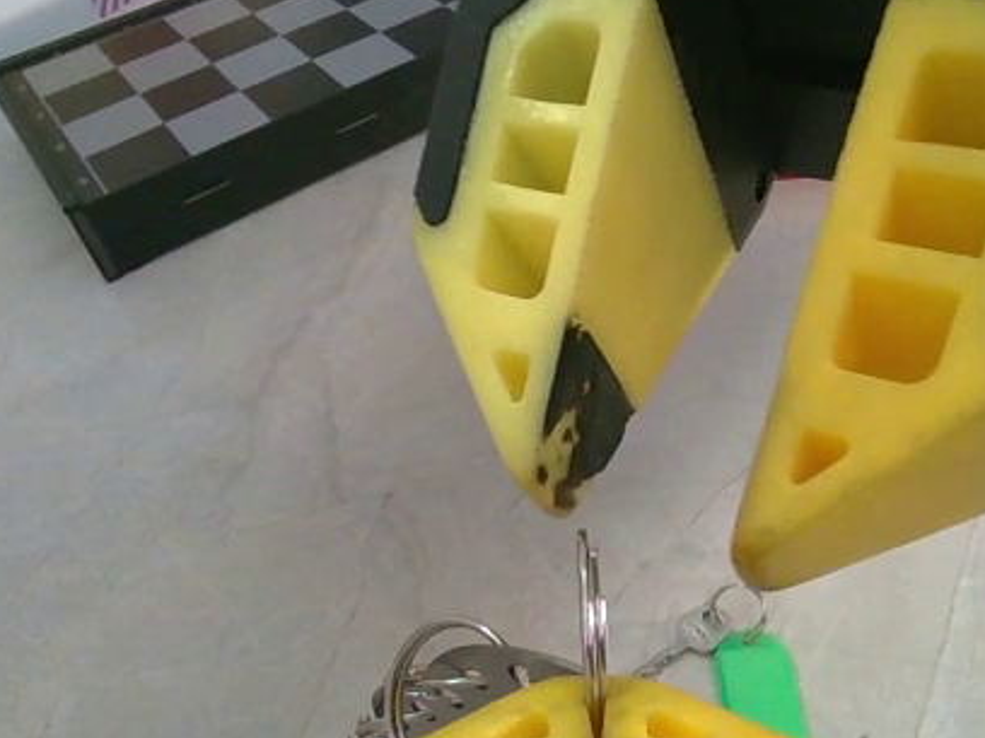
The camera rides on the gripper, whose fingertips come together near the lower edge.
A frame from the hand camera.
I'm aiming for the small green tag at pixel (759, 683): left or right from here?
right
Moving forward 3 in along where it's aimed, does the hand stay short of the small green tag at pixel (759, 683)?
yes
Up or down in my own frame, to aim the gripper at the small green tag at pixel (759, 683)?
down
